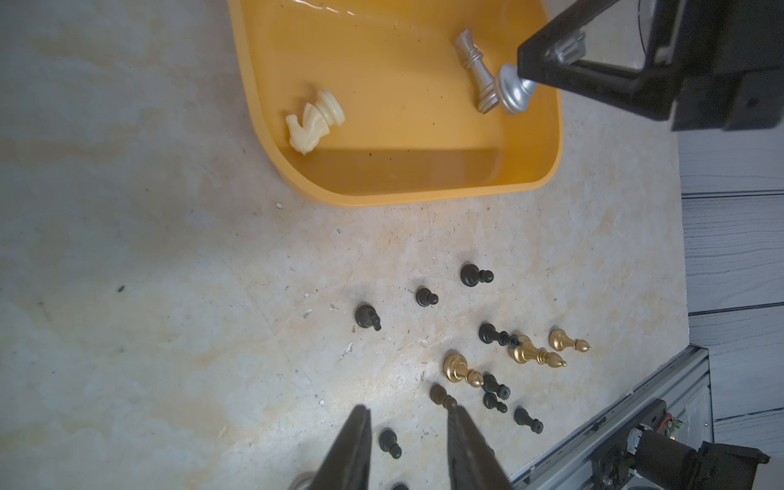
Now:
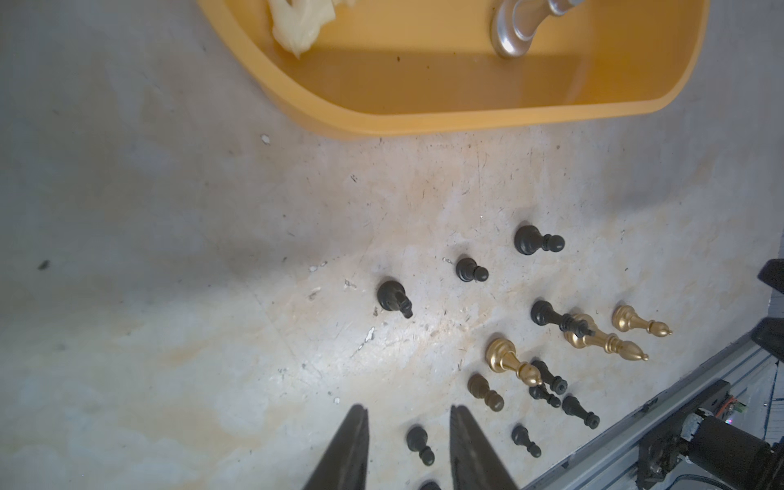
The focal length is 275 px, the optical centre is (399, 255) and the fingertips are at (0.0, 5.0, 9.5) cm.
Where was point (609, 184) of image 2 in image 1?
[532, 234]
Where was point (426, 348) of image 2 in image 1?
[394, 361]
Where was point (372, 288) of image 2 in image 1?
[351, 310]
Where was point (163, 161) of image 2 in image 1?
[210, 220]
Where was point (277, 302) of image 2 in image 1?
[279, 320]
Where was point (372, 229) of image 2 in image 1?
[351, 266]
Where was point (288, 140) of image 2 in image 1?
[294, 206]
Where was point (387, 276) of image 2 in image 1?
[362, 301]
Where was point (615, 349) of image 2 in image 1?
[544, 360]
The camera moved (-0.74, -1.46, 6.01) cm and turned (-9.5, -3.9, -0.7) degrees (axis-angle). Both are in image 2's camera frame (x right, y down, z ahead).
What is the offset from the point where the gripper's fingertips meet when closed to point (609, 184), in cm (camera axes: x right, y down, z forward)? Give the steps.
In image 1: (532, 234)
Lens distortion: small
Without the rotation = (532, 234) rotated by (9.5, 3.9, 0.7) degrees = (561, 187)
Parallax in x = 561 - 609 = -48 px
Pixels from centre = 561 - 399 = 162 px
Depth = (focal length · move right - pixels from centre · move ahead) / parallax = (275 · (-0.74) - 162 · 6.01) / (-48) = (-203.5 - 973.62) / (-48) = -1177.12 / (-48) = 24.5 cm
Right of the camera ≈ 18.8 cm
Down from the camera ≈ -6.1 cm
Offset = (right, down, depth) - fingertips = (18.8, -6.1, 24.5) - (0.0, 5.0, 9.5) = (18.8, -11.1, 15.0) cm
Between the fingers? no
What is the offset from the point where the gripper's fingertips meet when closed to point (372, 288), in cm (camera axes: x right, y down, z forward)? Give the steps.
In image 1: (351, 310)
Lens distortion: small, but non-square pixels can throw off triangulation
Depth ≈ 16.6 cm
Right of the camera ≈ -1.6 cm
Down from the camera ≈ 1.8 cm
Offset = (right, down, depth) - fingertips = (-1.6, 1.8, 16.6) - (0.0, 5.0, 9.5) = (-1.6, -3.2, 7.1) cm
Between the fingers? no
